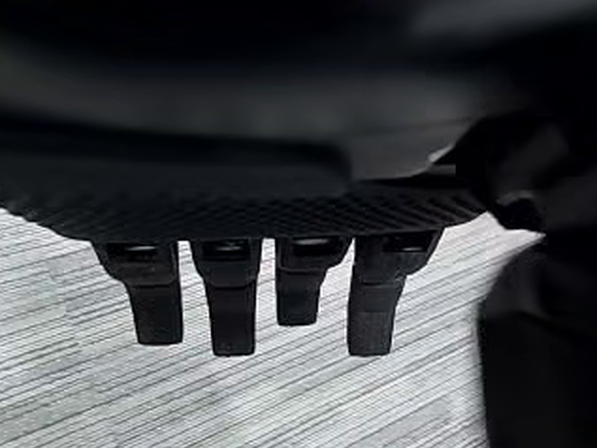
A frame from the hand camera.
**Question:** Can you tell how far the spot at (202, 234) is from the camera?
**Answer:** 93 mm from the camera.

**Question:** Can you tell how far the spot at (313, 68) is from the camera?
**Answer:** 60 mm from the camera.

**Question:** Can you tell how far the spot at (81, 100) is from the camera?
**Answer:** 62 mm from the camera.

